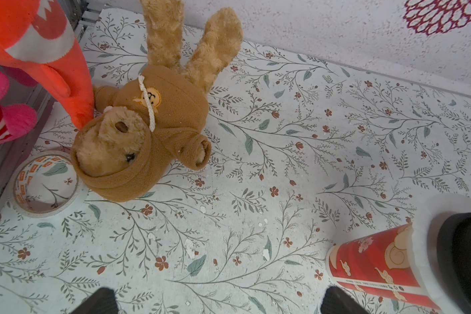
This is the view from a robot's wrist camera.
Would a rightward sideways sweep of the gripper, in the camera's view, be the direction that could clip the brown bunny plush at (145,131)?
no
Could a small rightward step, from the camera's view, help line the gripper up with the brown bunny plush at (145,131)?
no
If you pull the tape roll at (50,191) toward the centre of the photo, on which side of it are you, left or right?
right
